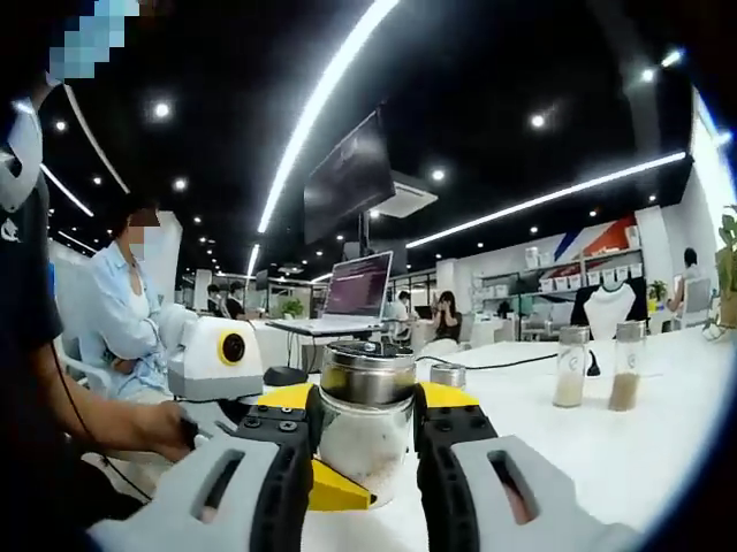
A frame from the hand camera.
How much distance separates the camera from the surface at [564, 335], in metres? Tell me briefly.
The depth of the surface at [564, 335] is 0.257 metres.
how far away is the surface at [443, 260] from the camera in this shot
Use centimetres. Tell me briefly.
From the viewpoint of this photo, the surface at [443, 260] is 577.4 centimetres away.
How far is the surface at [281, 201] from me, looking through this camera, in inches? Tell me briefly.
The surface at [281, 201] lies at roughly 154.1 inches from the camera.
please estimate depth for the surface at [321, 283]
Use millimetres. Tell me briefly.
The surface at [321, 283] sits 5977 millimetres from the camera.
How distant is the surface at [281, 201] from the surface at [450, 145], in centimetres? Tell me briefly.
The real-world distance between the surface at [450, 145] and the surface at [281, 201] is approximately 287.4 centimetres.
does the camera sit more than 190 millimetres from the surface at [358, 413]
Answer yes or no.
no
